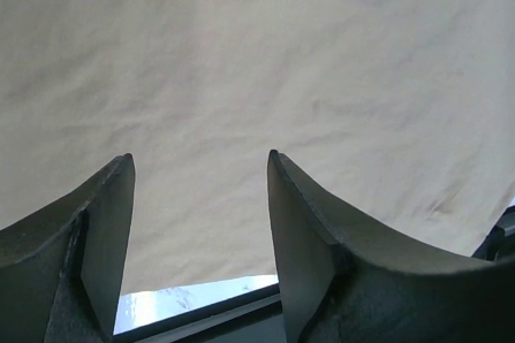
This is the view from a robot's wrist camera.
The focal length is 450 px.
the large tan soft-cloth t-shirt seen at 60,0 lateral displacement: 71 millimetres left
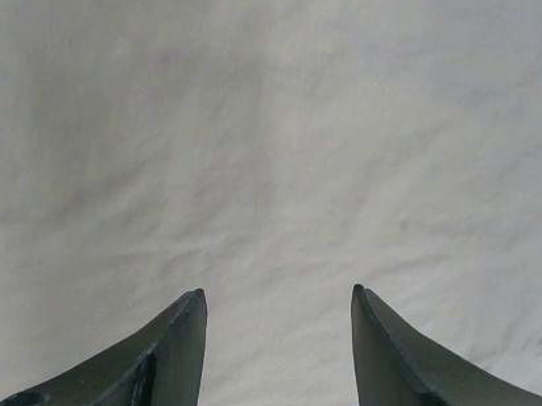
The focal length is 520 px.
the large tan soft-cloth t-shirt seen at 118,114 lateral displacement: 71 millimetres left
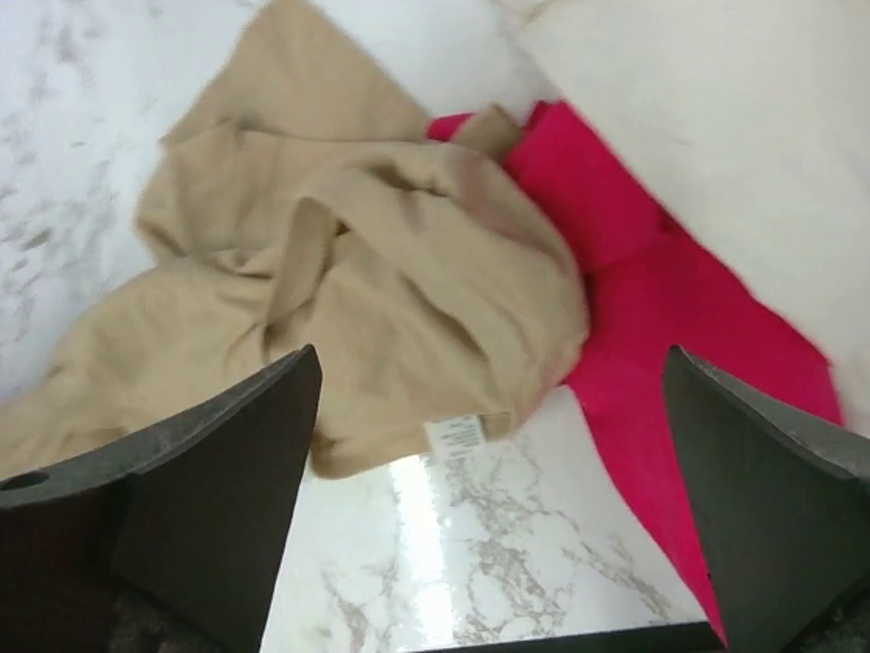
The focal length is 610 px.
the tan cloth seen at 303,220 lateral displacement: 91 millimetres left
